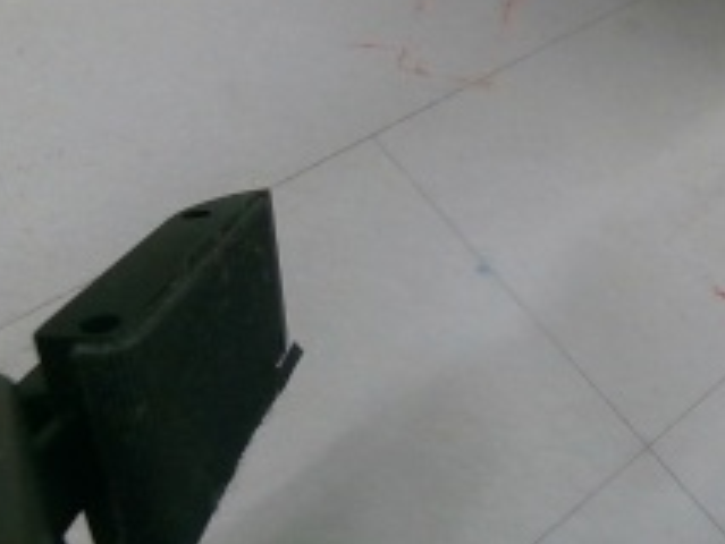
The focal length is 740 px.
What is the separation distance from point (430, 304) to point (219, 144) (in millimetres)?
60

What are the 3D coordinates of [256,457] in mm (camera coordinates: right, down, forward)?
(-18, 34, 138)

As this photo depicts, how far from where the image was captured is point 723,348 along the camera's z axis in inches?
5.72

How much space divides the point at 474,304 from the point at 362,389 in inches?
1.15

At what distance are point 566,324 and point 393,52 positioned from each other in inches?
3.26

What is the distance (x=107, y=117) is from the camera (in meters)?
0.177

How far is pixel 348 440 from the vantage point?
0.456 feet

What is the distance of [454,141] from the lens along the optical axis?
0.173 m

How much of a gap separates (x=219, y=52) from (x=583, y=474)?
12.9cm

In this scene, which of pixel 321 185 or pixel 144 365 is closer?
pixel 144 365

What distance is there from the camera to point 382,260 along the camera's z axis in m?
0.158

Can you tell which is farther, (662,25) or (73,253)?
(662,25)

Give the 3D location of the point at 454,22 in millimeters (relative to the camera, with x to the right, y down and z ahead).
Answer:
(24, -65, 193)

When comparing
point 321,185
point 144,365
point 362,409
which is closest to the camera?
point 144,365

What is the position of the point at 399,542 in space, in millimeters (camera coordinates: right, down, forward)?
(7, 48, 129)

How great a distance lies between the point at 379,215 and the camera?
0.164 metres

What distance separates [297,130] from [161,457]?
110mm

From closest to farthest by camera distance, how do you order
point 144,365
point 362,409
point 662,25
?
point 144,365
point 362,409
point 662,25

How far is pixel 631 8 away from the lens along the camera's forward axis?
0.196 m

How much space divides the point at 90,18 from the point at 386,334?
108mm

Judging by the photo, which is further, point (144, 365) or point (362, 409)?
point (362, 409)

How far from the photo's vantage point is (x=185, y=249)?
0.089 m

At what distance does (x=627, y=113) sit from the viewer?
0.178 metres
